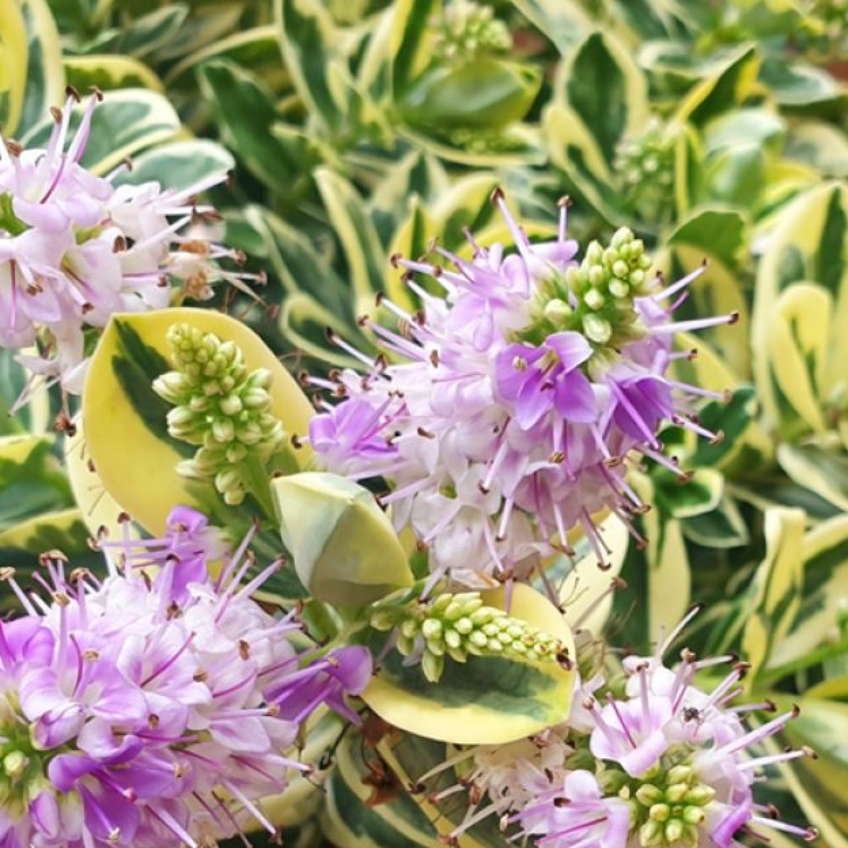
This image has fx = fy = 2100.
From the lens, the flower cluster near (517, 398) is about 29.4cm away.
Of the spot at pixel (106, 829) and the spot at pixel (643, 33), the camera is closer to the spot at pixel (106, 829).
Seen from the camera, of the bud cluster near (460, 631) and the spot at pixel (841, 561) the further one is the spot at pixel (841, 561).
